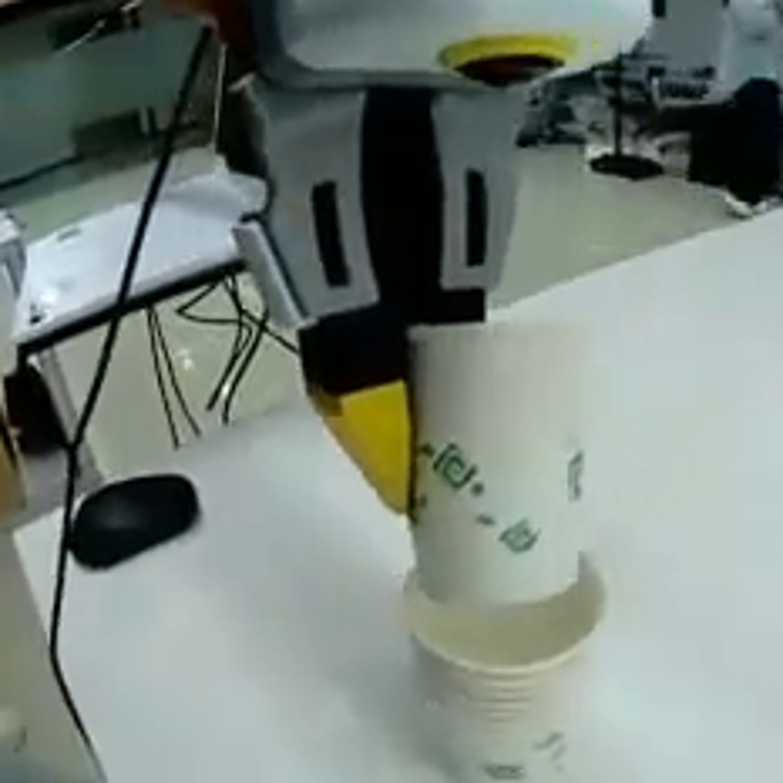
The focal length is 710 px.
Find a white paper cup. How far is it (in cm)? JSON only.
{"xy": [502, 391], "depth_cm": 19.1}
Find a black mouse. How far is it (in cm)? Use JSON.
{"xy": [136, 515], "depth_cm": 45.4}
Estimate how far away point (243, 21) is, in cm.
14.6
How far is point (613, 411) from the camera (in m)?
0.550
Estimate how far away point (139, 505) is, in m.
0.461
